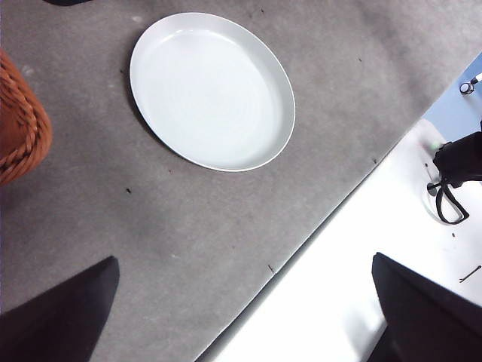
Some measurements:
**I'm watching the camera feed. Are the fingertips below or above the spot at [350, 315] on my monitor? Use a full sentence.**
The fingertips appear above the spot at [350, 315] in the 2D image.

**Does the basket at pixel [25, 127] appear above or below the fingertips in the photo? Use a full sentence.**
In the photo, the basket at pixel [25, 127] is above the fingertips.

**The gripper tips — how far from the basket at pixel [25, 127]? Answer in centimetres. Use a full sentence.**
The distance from the fingertips to the basket at pixel [25, 127] is 19.8 cm.

